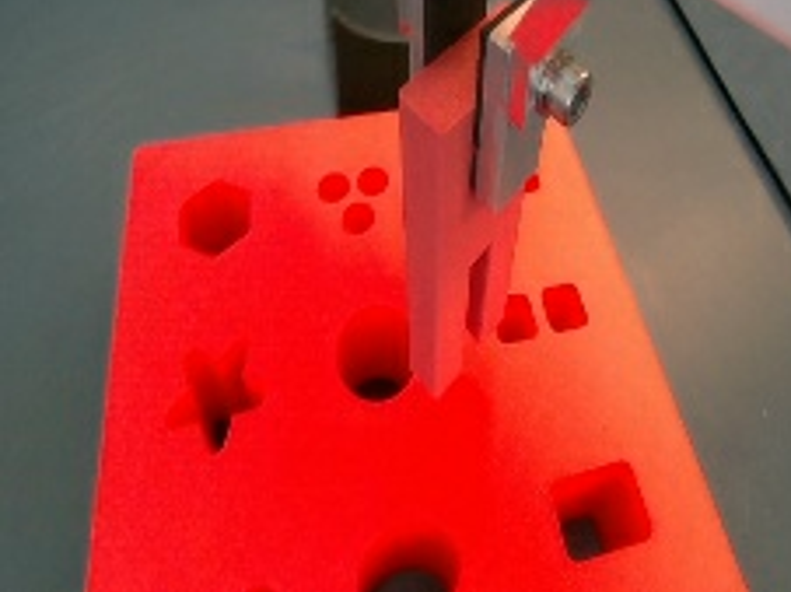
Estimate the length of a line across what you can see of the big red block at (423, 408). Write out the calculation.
Actual size ≈ 22.9 cm
Endpoints: (110, 408), (673, 408)
Size in the image = 673 - 110 = 563 px
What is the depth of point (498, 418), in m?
0.224
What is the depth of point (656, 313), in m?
0.315
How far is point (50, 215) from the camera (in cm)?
31.5
